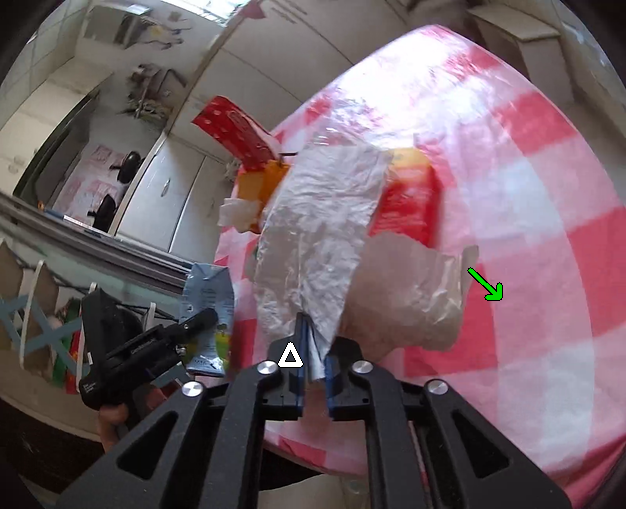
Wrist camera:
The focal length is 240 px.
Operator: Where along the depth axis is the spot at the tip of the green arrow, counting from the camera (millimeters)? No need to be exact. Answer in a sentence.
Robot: Seen from the camera, the spot at the tip of the green arrow lies at a depth of 101 mm.
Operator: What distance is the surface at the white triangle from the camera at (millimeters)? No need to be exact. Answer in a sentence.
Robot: The camera sees the surface at the white triangle at a depth of 91 mm.
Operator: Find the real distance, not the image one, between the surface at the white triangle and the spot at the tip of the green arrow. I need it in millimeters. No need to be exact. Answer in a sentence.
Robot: distance from the surface at the white triangle to the spot at the tip of the green arrow is roughly 112 mm
